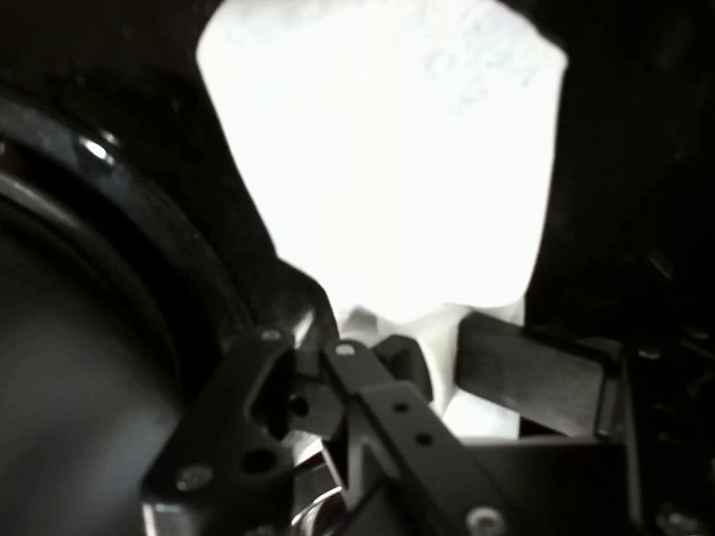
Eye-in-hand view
the spot at pixel x=191, y=188 depth value (mm) = 160
the spot at pixel x=98, y=160 depth value (mm) = 158
the spot at pixel x=188, y=116 depth value (mm) = 147
the spot at pixel x=447, y=331 depth value (mm) = 140
the spot at pixel x=564, y=71 depth value (mm) = 120
the spot at pixel x=30, y=113 depth value (mm) = 155
